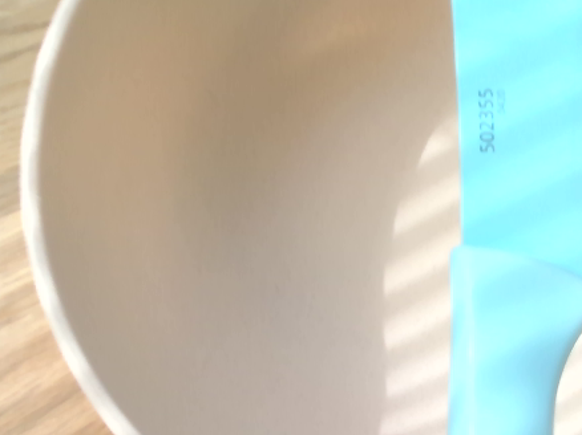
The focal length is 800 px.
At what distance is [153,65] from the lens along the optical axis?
0.229 meters

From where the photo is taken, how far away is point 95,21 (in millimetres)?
206

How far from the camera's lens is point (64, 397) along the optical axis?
0.269 m

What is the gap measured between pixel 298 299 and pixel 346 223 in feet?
0.101

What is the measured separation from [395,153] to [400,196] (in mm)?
16

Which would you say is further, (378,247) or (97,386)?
(378,247)

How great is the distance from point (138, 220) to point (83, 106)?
38 millimetres

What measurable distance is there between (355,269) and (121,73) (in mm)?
102

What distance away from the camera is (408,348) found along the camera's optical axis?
0.874 feet

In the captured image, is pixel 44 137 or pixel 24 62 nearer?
pixel 44 137

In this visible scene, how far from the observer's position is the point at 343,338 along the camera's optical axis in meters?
0.266

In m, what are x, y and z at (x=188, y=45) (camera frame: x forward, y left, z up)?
(0.236, 0.030, 0.050)

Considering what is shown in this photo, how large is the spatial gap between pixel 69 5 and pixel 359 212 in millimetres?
118

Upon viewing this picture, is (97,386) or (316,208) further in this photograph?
(316,208)

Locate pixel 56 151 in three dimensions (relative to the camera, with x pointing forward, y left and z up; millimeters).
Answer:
(203, 57, 16)

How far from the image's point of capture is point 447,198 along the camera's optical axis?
10.84 inches

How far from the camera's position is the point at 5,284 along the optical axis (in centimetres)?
27.8

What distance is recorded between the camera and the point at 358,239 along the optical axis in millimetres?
273

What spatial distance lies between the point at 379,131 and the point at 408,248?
1.65 inches

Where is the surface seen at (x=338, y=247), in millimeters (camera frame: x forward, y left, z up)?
(273, -16, -10)

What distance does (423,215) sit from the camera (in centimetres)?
27.4
